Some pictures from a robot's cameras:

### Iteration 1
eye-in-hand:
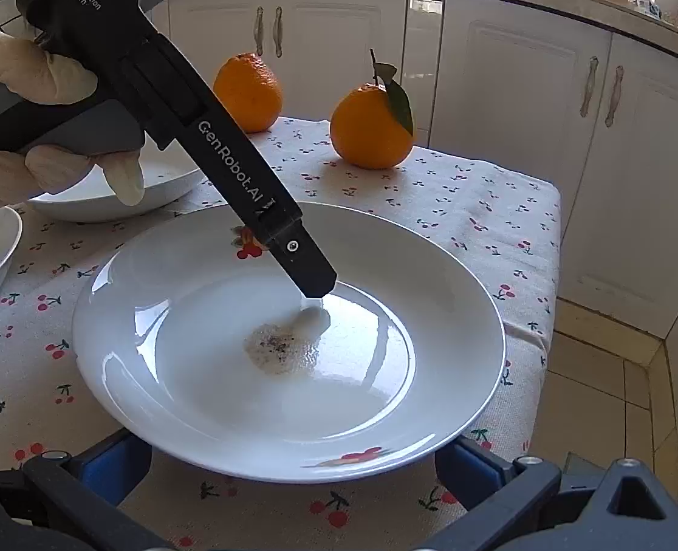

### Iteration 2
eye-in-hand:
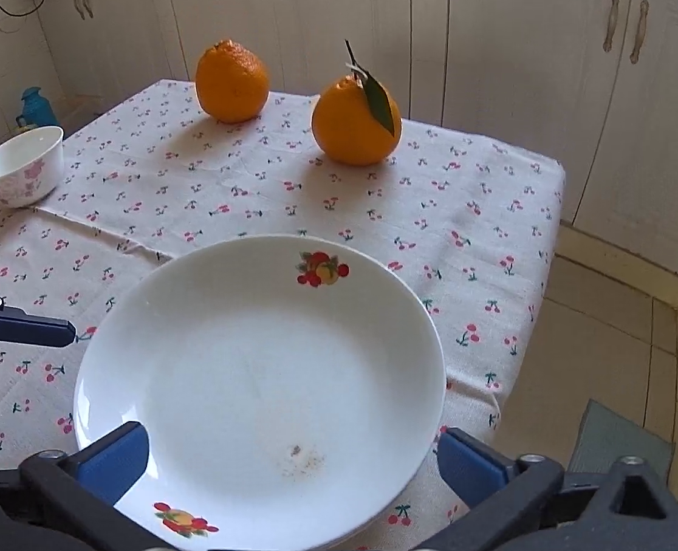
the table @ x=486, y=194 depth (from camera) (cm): 38.2
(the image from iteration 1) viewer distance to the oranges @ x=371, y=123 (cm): 39.0
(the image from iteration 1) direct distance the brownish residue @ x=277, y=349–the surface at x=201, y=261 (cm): 5.8
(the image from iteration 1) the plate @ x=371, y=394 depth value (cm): 15.7
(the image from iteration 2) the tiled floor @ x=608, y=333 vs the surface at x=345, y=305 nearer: surface at x=345, y=305
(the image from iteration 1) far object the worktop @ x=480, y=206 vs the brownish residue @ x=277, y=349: worktop
